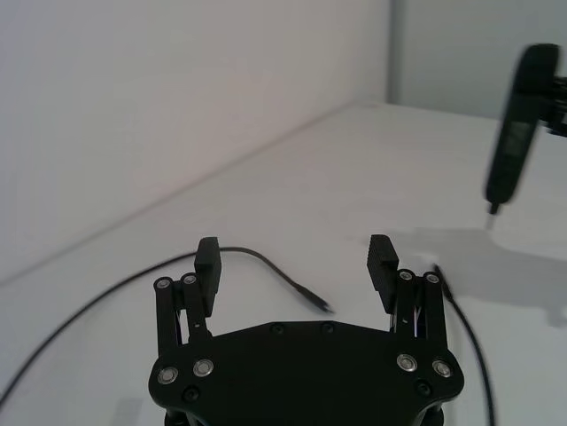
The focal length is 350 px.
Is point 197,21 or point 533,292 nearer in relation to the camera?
point 533,292

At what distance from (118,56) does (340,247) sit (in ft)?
1.02

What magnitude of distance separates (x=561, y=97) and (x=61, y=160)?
0.43 metres

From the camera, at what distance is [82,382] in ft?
0.82

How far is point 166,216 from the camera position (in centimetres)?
44.8

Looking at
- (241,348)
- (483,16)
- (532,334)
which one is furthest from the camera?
(483,16)

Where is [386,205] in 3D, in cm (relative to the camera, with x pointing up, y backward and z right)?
(1.1, -44.9, 13.4)

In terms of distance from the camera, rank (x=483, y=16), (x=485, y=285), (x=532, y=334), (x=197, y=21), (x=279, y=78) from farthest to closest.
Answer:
1. (x=483, y=16)
2. (x=279, y=78)
3. (x=197, y=21)
4. (x=485, y=285)
5. (x=532, y=334)

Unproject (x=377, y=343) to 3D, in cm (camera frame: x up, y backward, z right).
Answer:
(-3.9, -10.6, 2.9)

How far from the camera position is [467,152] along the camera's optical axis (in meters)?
0.56

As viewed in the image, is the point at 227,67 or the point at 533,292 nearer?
the point at 533,292

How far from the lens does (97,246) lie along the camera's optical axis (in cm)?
40.3

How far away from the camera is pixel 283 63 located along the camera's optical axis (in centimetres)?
58.1

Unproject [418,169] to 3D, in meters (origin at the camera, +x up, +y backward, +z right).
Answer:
(0.067, -0.528, 0.206)

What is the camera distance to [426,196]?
18.02 inches

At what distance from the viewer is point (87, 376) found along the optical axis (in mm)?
256

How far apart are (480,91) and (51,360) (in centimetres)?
85.4

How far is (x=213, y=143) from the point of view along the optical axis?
0.51m

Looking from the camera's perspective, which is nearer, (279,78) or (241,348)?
(241,348)

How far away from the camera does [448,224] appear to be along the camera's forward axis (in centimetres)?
39.8

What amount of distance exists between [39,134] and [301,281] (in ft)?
0.95

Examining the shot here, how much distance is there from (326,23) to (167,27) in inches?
13.67

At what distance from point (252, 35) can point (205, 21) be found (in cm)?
9.1
